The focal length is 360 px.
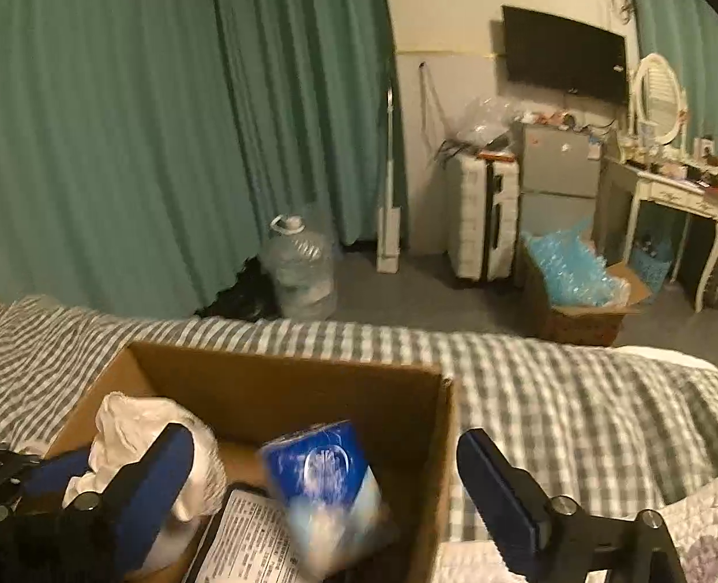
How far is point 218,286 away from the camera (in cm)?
171.1

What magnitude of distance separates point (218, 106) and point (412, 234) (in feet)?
4.243

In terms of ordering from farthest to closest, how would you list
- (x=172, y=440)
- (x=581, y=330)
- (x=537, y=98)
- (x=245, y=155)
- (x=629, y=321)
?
(x=245, y=155), (x=537, y=98), (x=629, y=321), (x=581, y=330), (x=172, y=440)

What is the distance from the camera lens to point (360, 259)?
6.782 feet

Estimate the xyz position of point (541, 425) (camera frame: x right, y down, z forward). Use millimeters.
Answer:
(155, 106, 253)

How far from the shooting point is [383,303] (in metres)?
1.662

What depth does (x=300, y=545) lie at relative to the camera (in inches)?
5.31

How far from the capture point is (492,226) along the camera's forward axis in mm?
1494

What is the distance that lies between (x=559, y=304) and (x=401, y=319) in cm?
68.3

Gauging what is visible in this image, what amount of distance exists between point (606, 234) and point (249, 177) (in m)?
2.032

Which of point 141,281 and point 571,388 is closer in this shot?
point 571,388

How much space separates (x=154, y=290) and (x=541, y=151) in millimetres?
1709

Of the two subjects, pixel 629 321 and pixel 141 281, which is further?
pixel 629 321

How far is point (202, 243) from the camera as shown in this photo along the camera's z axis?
5.155 feet

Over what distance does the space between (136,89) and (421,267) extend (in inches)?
64.66

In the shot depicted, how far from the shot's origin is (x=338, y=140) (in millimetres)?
1842

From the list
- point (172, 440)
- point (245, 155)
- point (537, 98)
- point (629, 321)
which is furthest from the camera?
point (245, 155)

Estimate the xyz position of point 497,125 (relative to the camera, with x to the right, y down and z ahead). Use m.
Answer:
(0.623, -0.746, 1.382)

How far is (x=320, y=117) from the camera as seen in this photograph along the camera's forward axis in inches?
71.30

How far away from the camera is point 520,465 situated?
228 mm

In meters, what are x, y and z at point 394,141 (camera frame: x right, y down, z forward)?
(0.203, -0.813, 1.804)

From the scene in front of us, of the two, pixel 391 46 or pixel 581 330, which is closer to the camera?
pixel 581 330
